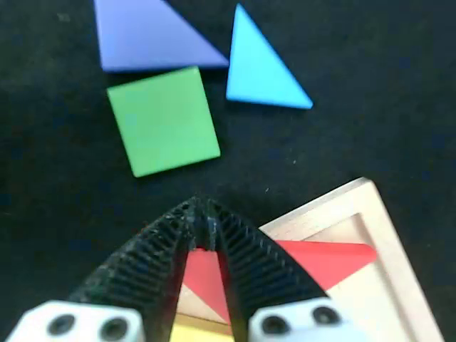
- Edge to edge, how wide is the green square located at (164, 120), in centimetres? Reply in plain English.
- Width-wise, the green square located at (164, 120) comes in at 3.6 centimetres.
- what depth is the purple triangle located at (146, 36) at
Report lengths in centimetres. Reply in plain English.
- The camera is separated from the purple triangle located at (146, 36) by 12.8 centimetres.
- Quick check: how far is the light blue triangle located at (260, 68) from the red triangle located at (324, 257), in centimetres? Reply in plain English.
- distance from the light blue triangle located at (260, 68) to the red triangle located at (324, 257) is roughly 8.4 centimetres
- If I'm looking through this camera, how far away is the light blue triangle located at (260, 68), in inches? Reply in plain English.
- In this image, the depth of the light blue triangle located at (260, 68) is roughly 5.2 inches.
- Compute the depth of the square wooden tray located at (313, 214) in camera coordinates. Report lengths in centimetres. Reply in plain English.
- From the viewpoint of this photo, the square wooden tray located at (313, 214) is 14.2 centimetres away.
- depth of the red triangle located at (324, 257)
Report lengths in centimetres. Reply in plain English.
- The depth of the red triangle located at (324, 257) is 13.8 centimetres.
